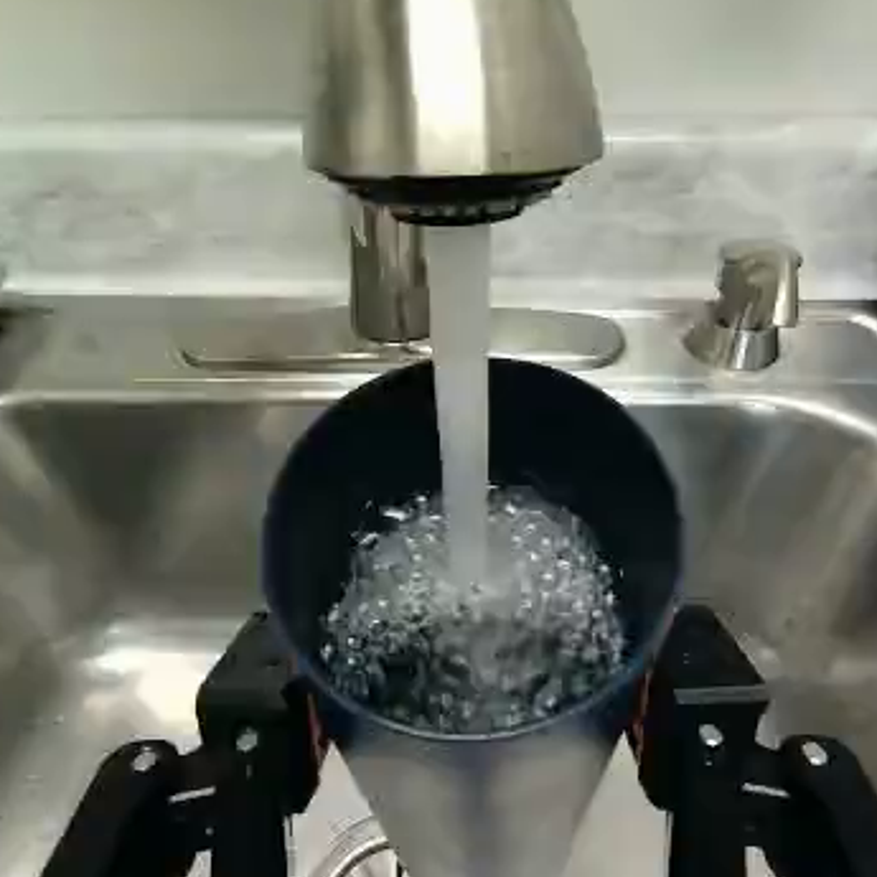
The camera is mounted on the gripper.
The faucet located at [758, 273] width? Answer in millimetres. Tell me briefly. To fit around the faucet located at [758, 273], the fingers should spread 44 mm.
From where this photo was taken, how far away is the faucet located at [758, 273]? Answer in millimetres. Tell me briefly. The depth of the faucet located at [758, 273] is 313 mm.
